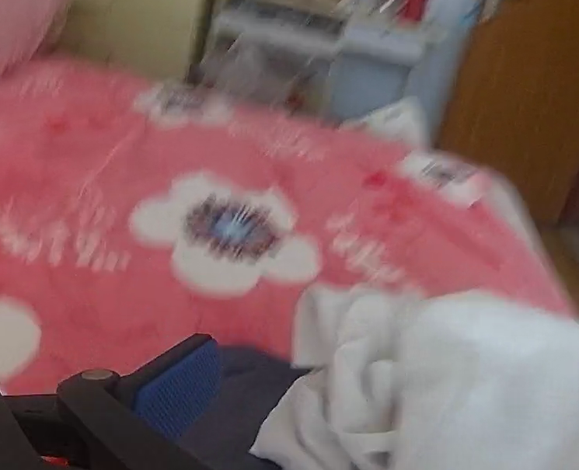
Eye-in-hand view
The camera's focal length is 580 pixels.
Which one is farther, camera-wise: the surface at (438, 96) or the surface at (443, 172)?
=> the surface at (438, 96)
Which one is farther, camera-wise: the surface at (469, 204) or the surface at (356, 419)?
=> the surface at (469, 204)
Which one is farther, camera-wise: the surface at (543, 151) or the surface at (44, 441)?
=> the surface at (543, 151)
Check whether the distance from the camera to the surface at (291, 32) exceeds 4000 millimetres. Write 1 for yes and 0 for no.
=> 0
